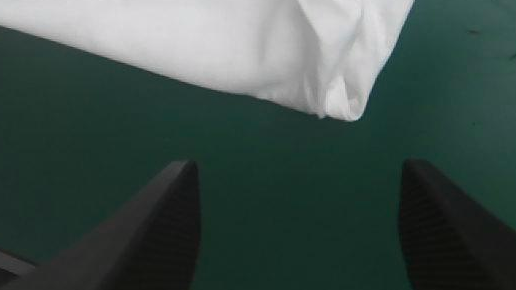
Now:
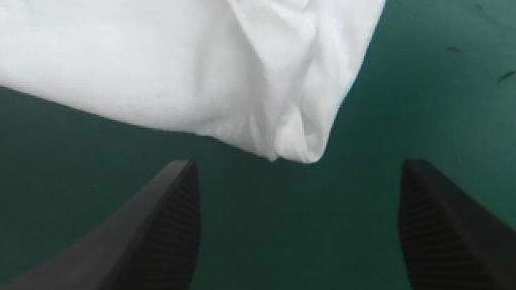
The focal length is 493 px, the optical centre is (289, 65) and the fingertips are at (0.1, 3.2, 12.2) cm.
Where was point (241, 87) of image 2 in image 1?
[297, 57]
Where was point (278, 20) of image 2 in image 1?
[332, 3]
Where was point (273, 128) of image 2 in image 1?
[324, 90]
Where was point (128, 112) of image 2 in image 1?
[202, 77]
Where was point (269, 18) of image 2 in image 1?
[325, 2]
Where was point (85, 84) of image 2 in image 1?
[167, 54]
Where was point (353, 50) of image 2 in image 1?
[389, 30]
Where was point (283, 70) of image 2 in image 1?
[335, 43]
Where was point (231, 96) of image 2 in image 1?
[288, 64]
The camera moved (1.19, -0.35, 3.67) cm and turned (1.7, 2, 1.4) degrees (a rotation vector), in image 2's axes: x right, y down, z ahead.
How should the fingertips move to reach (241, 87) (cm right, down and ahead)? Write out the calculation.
In image 1: (297, 57)
Lens distortion: small
Corrected for the turn = (297, 57) rotated by (-1.7, -2, -1.4) degrees = (280, 72)
Shift in x = 280 - 241 = 39 px
Pixels from centre = 280 - 289 = -9 px
Depth = (focal length * move right - pixels from centre * move ahead) / shift = (493 * 1.19 - (-9) * 3.67) / 39 = (586.67 - (-33.03)) / 39 = 619.7 / 39 = 15.9 cm
Right of the camera = (x - centre x) * depth / focal length = (241 - 289) * 15.9 / 493 = -1.5 cm
Down from the camera = (y - centre y) * depth / focal length = (87 - 65) * 15.9 / 493 = 0.7 cm
From the fingertips = (right, down, depth) - fingertips = (-1.5, 0.7, 15.9) - (0.1, 3.2, 12.2) = (-1.6, -2.5, 3.7) cm
Would the fingertips close on that exact spot? no
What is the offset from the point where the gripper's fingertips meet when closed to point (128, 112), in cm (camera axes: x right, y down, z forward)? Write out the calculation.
In image 1: (202, 77)
Lens distortion: small
Corrected for the turn = (202, 77) rotated by (-1.7, -2, -1.4) degrees = (185, 94)
Shift in x = 185 - 128 = 57 px
Pixels from centre = 185 - 289 = -104 px
Depth = (focal length * move right - pixels from centre * move ahead) / shift = (493 * 1.19 - (-104) * 3.67) / 57 = (586.67 - (-381.68)) / 57 = 968.35 / 57 = 17.0 cm
Right of the camera = (x - centre x) * depth / focal length = (128 - 289) * 17.0 / 493 = -5.6 cm
Down from the camera = (y - centre y) * depth / focal length = (112 - 65) * 17.0 / 493 = 1.6 cm
From the fingertips = (right, down, depth) - fingertips = (-5.6, 1.6, 17.0) - (0.1, 3.2, 12.2) = (-5.7, -1.6, 4.8) cm
Would the fingertips close on that exact spot? no
